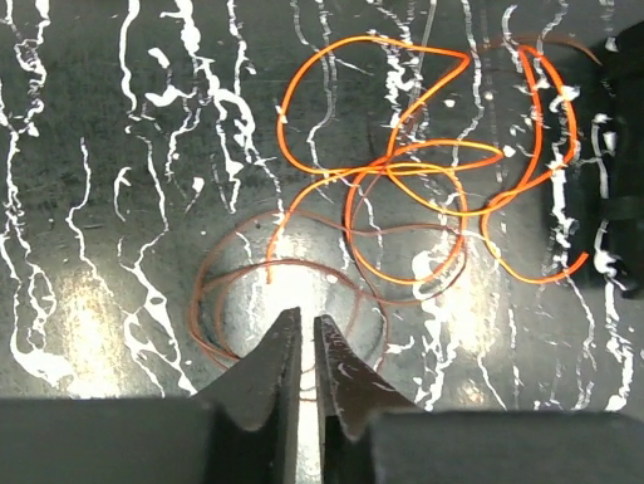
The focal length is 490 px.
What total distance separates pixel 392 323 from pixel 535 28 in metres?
0.204

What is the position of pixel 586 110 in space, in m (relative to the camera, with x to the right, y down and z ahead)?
(0.171, -0.085, 0.319)

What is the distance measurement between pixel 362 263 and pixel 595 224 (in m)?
0.163

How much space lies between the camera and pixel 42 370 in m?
0.245

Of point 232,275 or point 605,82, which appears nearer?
point 232,275

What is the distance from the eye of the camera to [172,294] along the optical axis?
25.9 centimetres

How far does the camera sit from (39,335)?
0.801ft

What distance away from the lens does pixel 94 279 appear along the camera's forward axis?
25.0 centimetres

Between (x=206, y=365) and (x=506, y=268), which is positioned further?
(x=506, y=268)

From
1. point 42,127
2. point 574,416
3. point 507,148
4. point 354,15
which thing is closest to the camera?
point 574,416

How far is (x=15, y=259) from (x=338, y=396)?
0.739ft

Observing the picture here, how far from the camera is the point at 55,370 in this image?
0.807 ft

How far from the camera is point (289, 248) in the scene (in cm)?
27.4

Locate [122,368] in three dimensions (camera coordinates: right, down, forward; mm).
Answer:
(-105, 67, 254)

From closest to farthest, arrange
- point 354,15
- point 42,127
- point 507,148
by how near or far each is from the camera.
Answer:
point 42,127 → point 354,15 → point 507,148

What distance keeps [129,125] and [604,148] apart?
293mm

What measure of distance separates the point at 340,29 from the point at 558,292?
21.2 cm

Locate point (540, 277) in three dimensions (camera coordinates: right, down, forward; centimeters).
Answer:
(14.0, 2.3, 31.3)

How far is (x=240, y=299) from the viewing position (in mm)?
268

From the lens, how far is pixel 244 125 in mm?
267

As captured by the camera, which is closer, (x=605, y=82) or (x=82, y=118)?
(x=82, y=118)

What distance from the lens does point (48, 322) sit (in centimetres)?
24.5

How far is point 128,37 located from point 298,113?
9.5 centimetres
